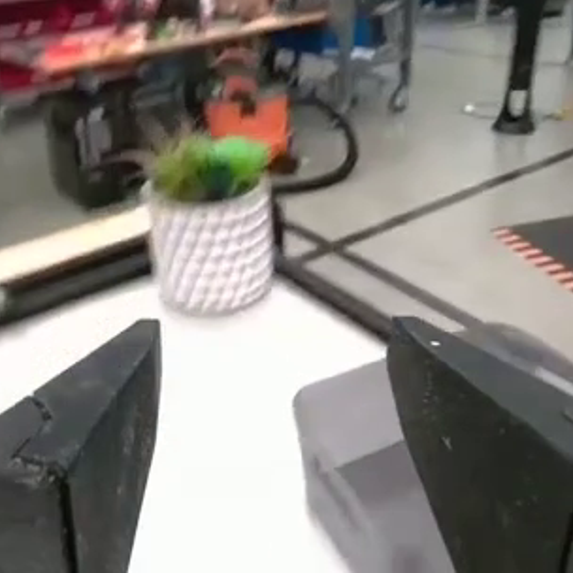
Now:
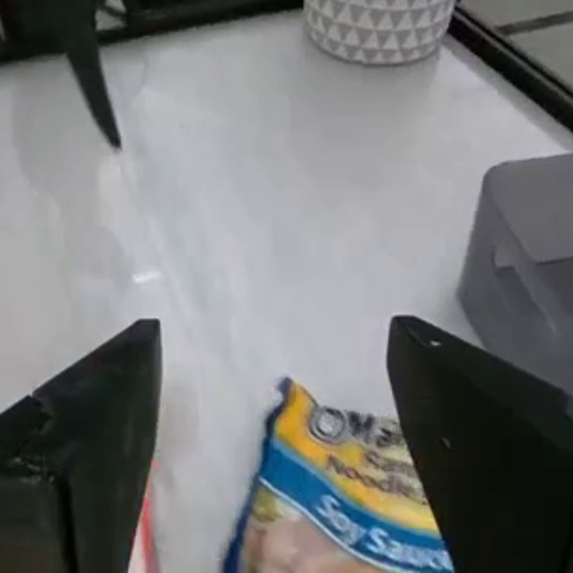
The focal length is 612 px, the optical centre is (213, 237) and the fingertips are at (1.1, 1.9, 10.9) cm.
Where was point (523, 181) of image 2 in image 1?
[324, 398]
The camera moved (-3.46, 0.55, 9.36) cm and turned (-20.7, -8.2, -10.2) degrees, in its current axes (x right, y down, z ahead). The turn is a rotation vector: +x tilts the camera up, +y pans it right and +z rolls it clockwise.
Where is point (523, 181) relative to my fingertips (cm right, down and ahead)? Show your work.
Same point in image 1: (324, 398)
Lens distortion: small
With the camera's turn undone = (324, 398) rotated by (20.7, 8.2, 10.2) degrees = (401, 200)
Shift in x = 401 - 523 = -122 px
Pixels from centre = 401 - 213 = 188 px
Depth = (focal length × move right - pixels from centre × move ahead) / shift = (612 × (-3.46) - 188 × 9.36) / (-122) = (-2117.52 - 1759.68) / (-122) = -3877.2 / (-122) = 31.8 cm
Right of the camera = (x - centre x) × depth / focal length = (523 - 213) × 31.8 / 612 = 16.1 cm
Down from the camera = (y - centre y) × depth / focal length = (181 - 237) × 31.8 / 612 = -2.9 cm
From the fingertips = (right, down, depth) - fingertips = (16.1, -2.9, 31.8) - (1.1, 1.9, 10.9) = (15.0, -4.8, 20.9) cm
Between the fingers? no
